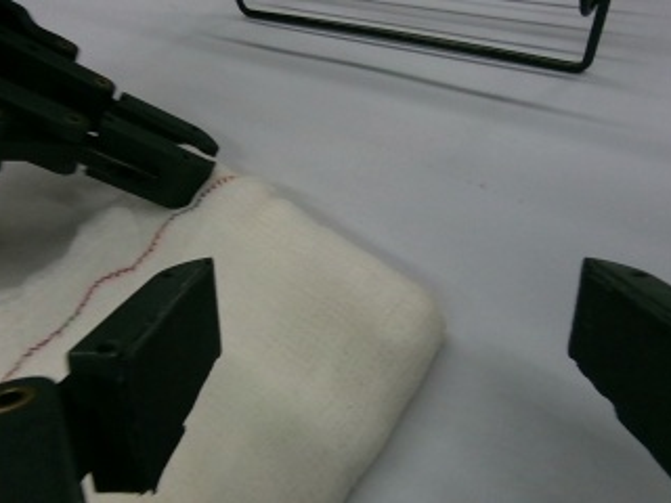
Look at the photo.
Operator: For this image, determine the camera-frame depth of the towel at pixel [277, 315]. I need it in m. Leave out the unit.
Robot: 0.13
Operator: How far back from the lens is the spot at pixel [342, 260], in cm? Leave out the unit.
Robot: 14
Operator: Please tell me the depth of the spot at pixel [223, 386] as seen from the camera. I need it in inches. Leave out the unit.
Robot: 5
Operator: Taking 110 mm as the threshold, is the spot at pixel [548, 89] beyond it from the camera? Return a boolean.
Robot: True
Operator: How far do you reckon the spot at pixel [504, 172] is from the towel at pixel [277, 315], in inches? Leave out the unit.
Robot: 4
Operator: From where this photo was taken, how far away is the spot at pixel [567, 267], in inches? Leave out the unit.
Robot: 5
